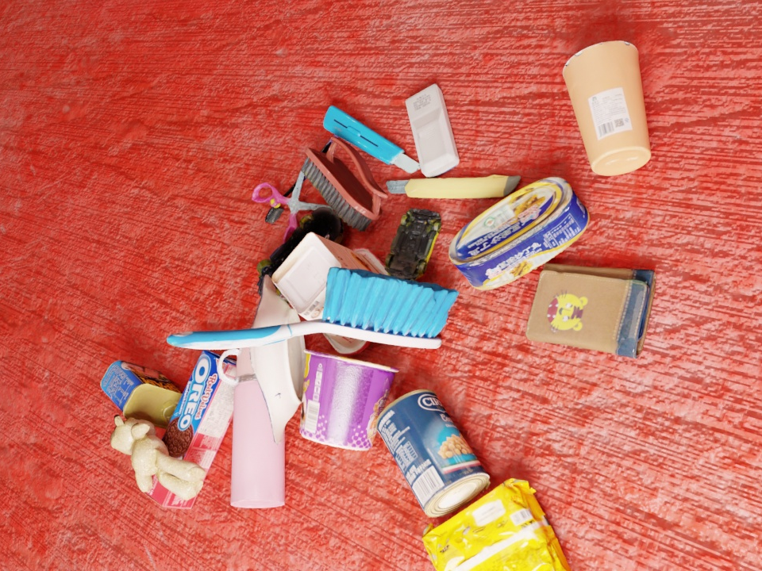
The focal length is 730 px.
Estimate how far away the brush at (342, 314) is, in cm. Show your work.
Opposite edges: (171, 334), (441, 331)
Physical span parallel to the image plane ≈ 28.6 cm
Span in pixels = √((441 - 171)² + (334 - 331)²) = 270 px
Distance = focal length × physical span / span in pixels = 730 × 28.6 / 270 = 77.3 cm
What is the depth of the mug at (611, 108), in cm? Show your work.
Opposite edges: (597, 43), (615, 175)
Physical span parallel to the image plane ≈ 14.1 cm
Span in pixels = √((615 - 597)² + (175 - 43)²) = 133 px
Distance = focal length × physical span / span in pixels = 730 × 14.1 / 133 = 77.4 cm
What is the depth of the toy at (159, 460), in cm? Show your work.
Opposite edges: (114, 418), (198, 493)
Physical span parallel to the image plane ≈ 14.3 cm
Span in pixels = √((198 - 114)² + (493 - 418)²) = 113 px
Distance = focal length × physical span / span in pixels = 730 × 14.3 / 113 = 92.4 cm
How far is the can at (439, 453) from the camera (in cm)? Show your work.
Opposite edges: (397, 398), (465, 503)
Physical span parallel to the image plane ≈ 13.0 cm
Span in pixels = √((465 - 397)² + (503 - 398)²) = 125 px
Distance = focal length × physical span / span in pixels = 730 × 13.0 / 125 = 75.9 cm
